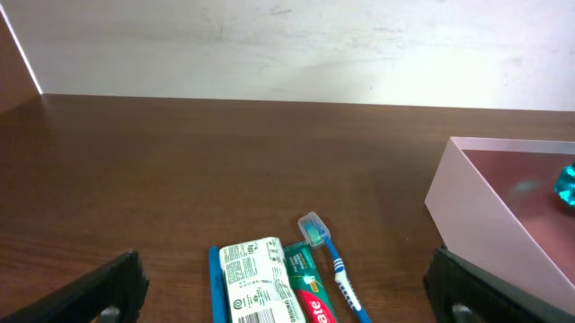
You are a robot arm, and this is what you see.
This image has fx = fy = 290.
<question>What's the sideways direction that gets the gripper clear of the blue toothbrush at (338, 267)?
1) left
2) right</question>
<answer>1</answer>
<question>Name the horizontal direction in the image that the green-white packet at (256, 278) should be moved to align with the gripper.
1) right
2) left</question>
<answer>1</answer>
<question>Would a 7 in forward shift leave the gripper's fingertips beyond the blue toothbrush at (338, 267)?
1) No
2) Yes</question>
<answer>2</answer>
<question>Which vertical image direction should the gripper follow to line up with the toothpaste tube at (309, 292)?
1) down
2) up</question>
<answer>1</answer>
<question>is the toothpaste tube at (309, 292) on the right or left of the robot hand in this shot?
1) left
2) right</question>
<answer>2</answer>
